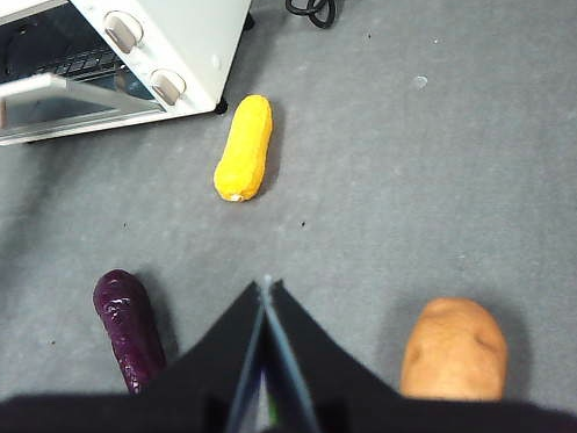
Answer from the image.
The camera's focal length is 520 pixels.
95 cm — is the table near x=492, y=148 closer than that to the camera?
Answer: yes
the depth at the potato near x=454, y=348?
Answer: 31.3 cm
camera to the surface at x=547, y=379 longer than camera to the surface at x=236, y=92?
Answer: no
